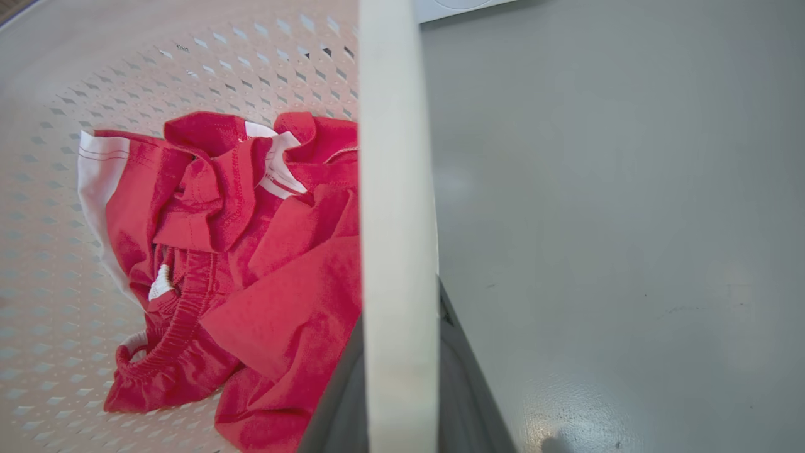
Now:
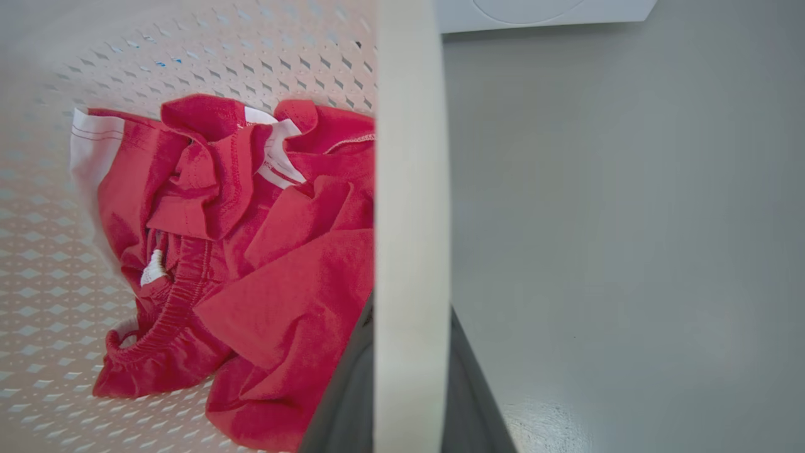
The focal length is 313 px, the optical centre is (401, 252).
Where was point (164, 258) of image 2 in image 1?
[171, 273]
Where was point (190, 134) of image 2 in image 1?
[192, 150]
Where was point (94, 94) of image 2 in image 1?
[100, 116]
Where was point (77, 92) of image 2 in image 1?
[83, 115]
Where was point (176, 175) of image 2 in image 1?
[180, 191]
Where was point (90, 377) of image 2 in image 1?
[102, 393]
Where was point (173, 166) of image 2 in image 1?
[178, 182]
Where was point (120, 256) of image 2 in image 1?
[128, 272]
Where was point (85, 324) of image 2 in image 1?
[96, 340]
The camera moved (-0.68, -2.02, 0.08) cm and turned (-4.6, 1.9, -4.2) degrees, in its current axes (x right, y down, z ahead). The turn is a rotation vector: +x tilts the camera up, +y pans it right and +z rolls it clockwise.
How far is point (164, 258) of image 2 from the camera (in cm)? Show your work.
Same point in image 1: (171, 273)
Lens distortion: small
Without the rotation = (171, 273) rotated by (4.6, -1.9, 4.2) degrees = (155, 230)
Disparity in y = 230 - 258 = -28 px
Pixels from centre = 230 - 252 = -22 px
Depth = (focal length · move down - pixels from centre · move ahead) / disparity = (313 · (-2.02) - (-22) · 0.08) / (-28) = (-632.26 - (-1.76)) / (-28) = -630.5 / (-28) = 22.5 cm
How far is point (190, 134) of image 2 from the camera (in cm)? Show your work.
Same point in image 1: (192, 150)
Lens distortion: small
Without the rotation = (192, 150) rotated by (4.6, -1.9, 4.2) degrees = (179, 102)
Disparity in y = 102 - 134 = -32 px
Pixels from centre = 102 - 252 = -150 px
Depth = (focal length · move down - pixels from centre · move ahead) / disparity = (313 · (-2.02) - (-150) · 0.08) / (-32) = (-632.26 - (-12)) / (-32) = -620.26 / (-32) = 19.4 cm
